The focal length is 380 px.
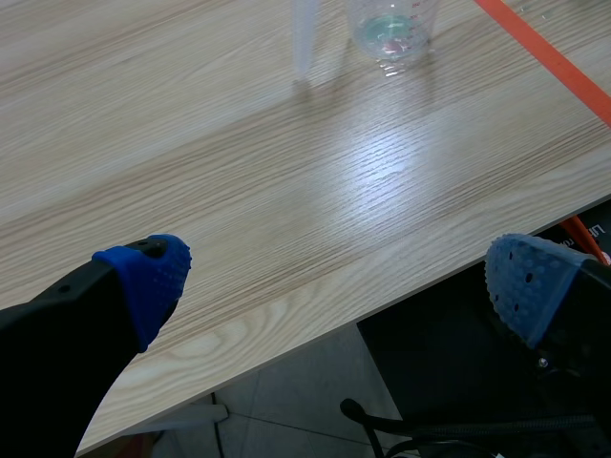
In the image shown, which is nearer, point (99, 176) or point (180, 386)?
point (180, 386)

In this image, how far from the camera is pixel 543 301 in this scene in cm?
8.7

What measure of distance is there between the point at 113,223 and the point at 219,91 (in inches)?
5.93

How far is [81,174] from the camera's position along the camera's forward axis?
0.327 meters

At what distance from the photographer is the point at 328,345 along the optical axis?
0.930m

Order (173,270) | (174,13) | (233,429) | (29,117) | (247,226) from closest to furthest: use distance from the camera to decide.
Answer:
(173,270) → (247,226) → (29,117) → (174,13) → (233,429)

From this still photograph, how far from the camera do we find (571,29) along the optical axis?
318 millimetres

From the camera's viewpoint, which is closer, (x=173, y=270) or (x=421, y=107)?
(x=173, y=270)

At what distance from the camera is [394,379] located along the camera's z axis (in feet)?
1.457

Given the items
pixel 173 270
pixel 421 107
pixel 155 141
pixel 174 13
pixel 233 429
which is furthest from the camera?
pixel 233 429

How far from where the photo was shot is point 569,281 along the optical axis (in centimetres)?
8.1

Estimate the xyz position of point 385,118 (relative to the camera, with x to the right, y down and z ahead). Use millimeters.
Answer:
(63, -96, 307)

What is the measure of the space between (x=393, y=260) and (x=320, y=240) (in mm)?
54

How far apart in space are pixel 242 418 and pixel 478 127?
84.9 cm

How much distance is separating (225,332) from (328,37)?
28.0cm

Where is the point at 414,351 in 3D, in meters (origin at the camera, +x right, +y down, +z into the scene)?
(0.127, 0.138, 0.448)

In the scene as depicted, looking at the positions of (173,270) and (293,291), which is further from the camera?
(293,291)

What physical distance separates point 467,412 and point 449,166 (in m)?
0.289

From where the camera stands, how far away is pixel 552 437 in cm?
37.4

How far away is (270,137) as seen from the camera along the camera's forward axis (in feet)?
1.032

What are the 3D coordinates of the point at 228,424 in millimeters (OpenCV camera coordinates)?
(-191, 450, 893)

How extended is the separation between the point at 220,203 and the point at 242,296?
0.079 metres

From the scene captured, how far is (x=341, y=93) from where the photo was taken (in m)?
0.324
